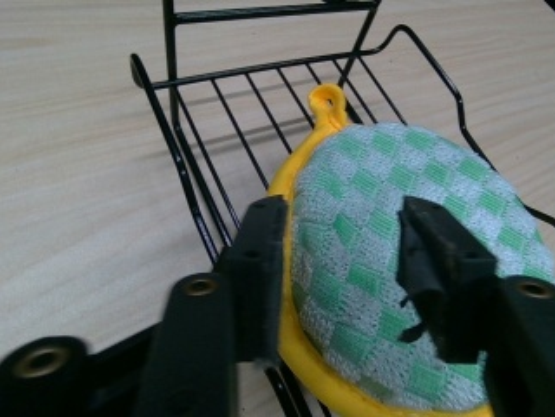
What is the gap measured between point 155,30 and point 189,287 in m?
0.215

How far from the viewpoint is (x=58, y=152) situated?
0.187 metres

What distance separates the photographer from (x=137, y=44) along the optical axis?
229mm

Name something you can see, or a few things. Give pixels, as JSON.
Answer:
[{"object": "wire rack", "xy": [205, 165]}]

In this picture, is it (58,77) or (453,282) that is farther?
(58,77)

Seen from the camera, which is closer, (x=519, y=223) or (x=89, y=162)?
(x=519, y=223)

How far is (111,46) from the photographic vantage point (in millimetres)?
225

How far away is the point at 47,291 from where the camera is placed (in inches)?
6.21

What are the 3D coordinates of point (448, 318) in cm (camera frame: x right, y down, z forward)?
(3.3, 2.1, 7.0)

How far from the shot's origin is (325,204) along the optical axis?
0.124 meters

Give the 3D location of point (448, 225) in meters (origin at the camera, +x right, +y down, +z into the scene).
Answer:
(0.038, 0.004, 0.081)

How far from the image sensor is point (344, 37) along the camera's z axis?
27.0 cm

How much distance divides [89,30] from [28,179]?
4.03 inches

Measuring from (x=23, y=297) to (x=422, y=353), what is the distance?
0.149 m

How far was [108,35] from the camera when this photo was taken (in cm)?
22.8

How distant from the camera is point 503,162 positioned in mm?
242

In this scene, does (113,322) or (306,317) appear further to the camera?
(113,322)
